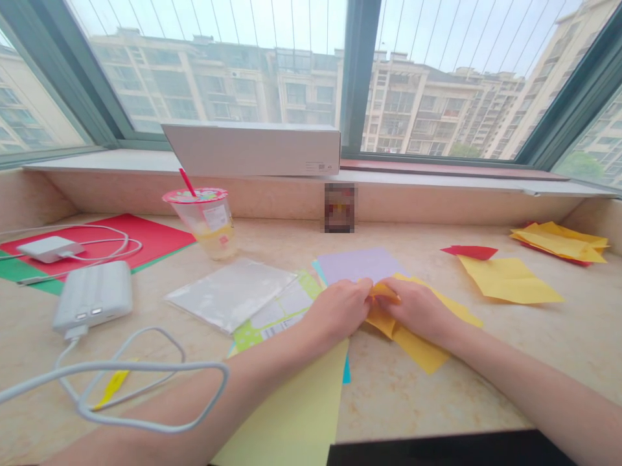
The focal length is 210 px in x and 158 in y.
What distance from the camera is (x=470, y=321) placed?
29.8 cm

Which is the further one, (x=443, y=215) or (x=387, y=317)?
(x=443, y=215)

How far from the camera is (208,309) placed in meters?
0.349

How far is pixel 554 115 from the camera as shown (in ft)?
1.828

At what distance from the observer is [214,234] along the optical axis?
41.8cm

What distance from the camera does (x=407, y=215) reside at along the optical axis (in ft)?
1.942

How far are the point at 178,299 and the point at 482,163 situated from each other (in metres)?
1.013

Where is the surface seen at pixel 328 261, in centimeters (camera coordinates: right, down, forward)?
(4.0, 8.1, 44.6)

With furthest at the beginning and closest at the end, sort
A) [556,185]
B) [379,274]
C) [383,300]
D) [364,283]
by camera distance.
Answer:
[556,185]
[379,274]
[383,300]
[364,283]

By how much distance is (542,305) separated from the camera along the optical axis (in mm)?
305

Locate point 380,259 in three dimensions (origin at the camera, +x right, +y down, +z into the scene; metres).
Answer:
(0.157, 0.079, 0.445)

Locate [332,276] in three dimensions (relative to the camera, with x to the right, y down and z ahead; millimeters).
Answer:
(45, 114, 406)

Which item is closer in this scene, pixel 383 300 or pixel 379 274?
pixel 383 300

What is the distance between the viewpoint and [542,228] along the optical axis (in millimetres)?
501

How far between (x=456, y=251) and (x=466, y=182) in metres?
0.293

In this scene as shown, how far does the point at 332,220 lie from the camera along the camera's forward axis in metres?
0.547

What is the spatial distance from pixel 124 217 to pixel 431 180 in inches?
34.46

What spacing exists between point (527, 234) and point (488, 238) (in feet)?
0.392

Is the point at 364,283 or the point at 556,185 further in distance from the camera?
the point at 556,185

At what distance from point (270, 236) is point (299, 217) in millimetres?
129

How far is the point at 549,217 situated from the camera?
1.789ft

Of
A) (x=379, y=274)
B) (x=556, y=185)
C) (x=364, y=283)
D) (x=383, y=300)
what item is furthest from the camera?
(x=556, y=185)

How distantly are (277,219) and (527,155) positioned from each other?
1.030 m
